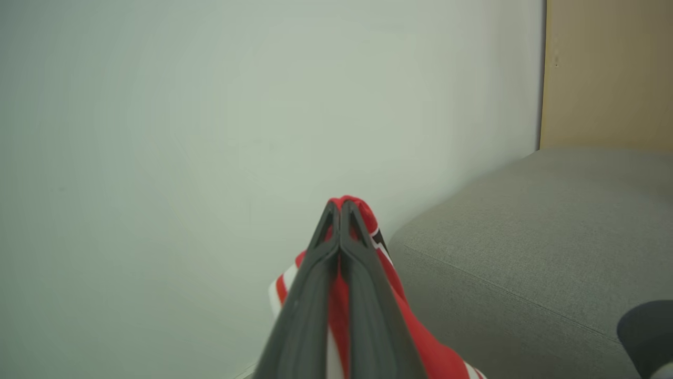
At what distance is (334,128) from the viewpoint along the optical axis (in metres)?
0.666

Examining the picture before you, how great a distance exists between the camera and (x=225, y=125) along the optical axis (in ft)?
1.712

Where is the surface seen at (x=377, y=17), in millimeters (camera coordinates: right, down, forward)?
(105, -482, 659)

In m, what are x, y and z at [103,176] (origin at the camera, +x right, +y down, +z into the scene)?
(-0.407, -0.044, 0.427)

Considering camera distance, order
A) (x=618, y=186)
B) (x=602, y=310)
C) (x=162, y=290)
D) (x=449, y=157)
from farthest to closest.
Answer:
1. (x=449, y=157)
2. (x=618, y=186)
3. (x=162, y=290)
4. (x=602, y=310)

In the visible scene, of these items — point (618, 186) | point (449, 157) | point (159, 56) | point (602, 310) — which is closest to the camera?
point (602, 310)

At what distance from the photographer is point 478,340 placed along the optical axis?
470mm

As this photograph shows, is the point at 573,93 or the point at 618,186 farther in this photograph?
the point at 573,93

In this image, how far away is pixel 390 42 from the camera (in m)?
0.699

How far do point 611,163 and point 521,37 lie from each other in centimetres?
66.2

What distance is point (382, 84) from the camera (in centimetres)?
72.1

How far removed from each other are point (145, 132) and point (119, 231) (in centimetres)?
18.7

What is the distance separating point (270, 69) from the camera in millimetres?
547

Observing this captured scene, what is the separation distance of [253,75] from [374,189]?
445 millimetres

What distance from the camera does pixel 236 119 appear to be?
0.531 meters

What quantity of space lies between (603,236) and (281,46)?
2.488 ft

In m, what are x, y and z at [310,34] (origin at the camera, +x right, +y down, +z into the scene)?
(-0.061, -0.383, 0.579)

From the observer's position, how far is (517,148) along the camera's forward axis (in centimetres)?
125.9

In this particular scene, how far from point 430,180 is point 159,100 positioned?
816mm

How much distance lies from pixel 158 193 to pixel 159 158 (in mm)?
66

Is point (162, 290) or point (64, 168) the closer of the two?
point (64, 168)

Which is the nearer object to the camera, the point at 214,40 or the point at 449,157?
the point at 214,40

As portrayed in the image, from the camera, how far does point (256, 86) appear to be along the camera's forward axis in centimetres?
53.9
